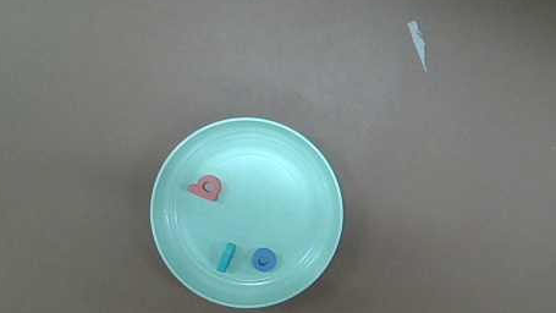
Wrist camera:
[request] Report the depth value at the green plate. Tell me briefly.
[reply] Maybe 507 millimetres.
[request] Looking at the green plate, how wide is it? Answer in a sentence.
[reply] My estimate is 198 millimetres.
